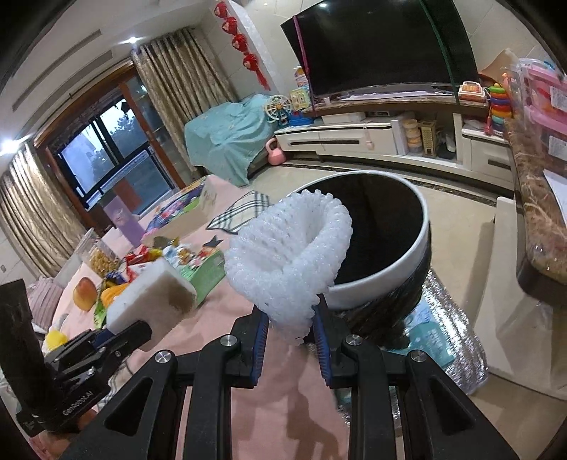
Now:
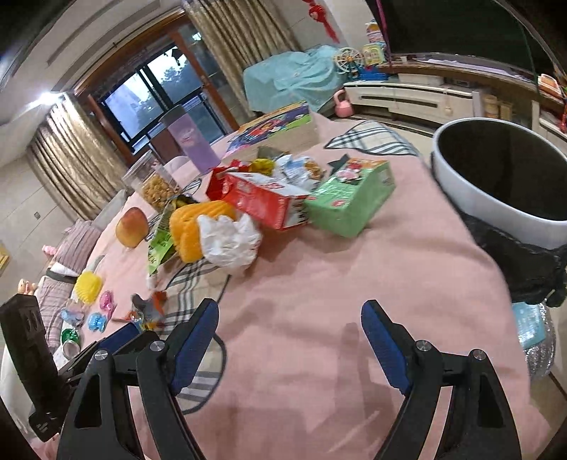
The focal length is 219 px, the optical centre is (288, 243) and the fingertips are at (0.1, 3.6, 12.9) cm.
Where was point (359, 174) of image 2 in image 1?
[203, 261]
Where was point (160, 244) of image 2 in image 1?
[100, 312]
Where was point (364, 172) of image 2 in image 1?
[204, 261]
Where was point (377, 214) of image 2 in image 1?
[211, 291]
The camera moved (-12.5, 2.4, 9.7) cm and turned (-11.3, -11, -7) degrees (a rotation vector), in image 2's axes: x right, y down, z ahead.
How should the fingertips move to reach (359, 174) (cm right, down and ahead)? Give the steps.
In image 1: (203, 261)
Lens distortion: too large to triangulate
Depth ~ 18.9 cm
Right of the camera ~ 6.7 cm
Down from the camera ~ -6.5 cm
From the fingertips = (right, down, depth) - fingertips = (6.7, -6.5, 18.9) - (0.1, 3.6, 12.9) = (6.6, -10.1, 6.0) cm
Between the fingers? no
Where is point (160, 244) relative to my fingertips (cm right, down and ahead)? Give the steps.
In image 1: (100, 312)
Lens distortion: too large to triangulate
Depth ~ 26.2 cm
Right of the camera ~ -17.5 cm
Down from the camera ~ 0.2 cm
From the fingertips = (right, down, depth) - fingertips = (-17.5, 0.2, 26.2) - (0.1, 3.6, 12.9) = (-17.6, -3.4, 13.3) cm
Between the fingers? no
